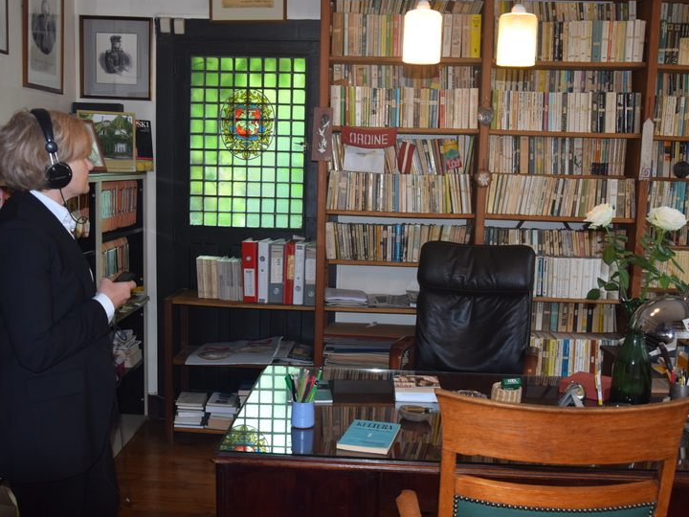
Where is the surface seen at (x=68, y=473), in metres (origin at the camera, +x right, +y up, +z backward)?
(-0.70, -0.54, -1.71)

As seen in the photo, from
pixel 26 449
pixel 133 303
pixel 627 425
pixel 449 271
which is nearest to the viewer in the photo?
pixel 627 425

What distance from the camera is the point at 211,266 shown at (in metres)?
3.66

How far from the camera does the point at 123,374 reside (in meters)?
3.44

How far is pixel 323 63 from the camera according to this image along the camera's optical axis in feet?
11.3

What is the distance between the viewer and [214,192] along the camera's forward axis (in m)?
3.90

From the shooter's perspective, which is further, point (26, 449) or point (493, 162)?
point (493, 162)

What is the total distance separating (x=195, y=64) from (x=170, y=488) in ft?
7.36

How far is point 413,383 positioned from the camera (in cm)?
215

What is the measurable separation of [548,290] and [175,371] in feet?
7.05

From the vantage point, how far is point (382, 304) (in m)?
3.64

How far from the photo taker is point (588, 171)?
369 centimetres

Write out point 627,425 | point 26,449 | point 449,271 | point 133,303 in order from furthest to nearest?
point 133,303, point 449,271, point 26,449, point 627,425

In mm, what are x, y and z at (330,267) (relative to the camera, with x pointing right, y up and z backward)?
(-79, -52, -3868)

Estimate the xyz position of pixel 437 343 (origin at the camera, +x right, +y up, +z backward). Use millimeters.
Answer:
(400, -364, -2949)

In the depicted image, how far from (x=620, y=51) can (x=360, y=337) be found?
1.96 metres

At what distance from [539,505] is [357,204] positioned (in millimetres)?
2510

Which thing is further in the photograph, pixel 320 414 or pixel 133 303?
pixel 133 303

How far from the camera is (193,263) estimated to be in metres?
3.95

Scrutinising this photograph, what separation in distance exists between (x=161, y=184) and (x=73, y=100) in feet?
2.14

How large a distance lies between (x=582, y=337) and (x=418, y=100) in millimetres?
1517

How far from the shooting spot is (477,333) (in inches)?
116
